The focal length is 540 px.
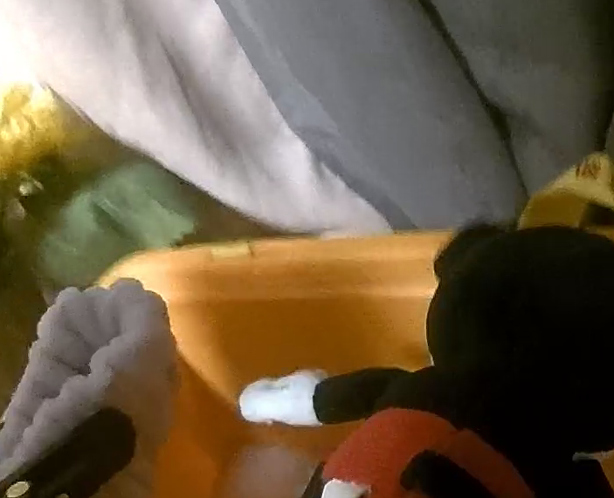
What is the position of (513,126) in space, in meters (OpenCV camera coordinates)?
(0.085, -0.055, 0.215)

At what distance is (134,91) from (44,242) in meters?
0.094

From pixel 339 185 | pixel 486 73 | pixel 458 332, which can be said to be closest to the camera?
pixel 458 332

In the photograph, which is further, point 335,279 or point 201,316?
point 201,316

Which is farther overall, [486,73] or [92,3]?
[92,3]

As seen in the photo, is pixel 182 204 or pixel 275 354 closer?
pixel 275 354

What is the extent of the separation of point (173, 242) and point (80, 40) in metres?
0.130

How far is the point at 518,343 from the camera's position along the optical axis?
10.4cm

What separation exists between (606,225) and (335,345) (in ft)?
0.400

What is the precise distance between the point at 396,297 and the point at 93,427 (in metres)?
0.118

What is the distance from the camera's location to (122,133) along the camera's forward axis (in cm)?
29.8

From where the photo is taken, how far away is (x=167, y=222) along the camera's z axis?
11.01 inches

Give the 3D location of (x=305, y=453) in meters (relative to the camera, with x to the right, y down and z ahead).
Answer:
(-0.004, 0.116, 0.293)

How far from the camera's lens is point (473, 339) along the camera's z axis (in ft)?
0.362

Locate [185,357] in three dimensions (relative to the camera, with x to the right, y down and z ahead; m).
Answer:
(-0.067, 0.055, 0.281)

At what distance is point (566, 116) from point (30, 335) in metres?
0.300

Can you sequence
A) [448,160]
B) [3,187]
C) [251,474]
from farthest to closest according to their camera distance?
[251,474] > [3,187] > [448,160]

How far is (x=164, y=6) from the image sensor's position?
0.299 m

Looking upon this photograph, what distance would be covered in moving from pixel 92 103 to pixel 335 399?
0.799 ft

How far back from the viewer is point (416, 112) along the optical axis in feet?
0.706

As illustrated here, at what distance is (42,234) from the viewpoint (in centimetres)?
27.6

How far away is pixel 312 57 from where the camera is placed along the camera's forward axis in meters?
0.216

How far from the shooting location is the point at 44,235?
274 mm
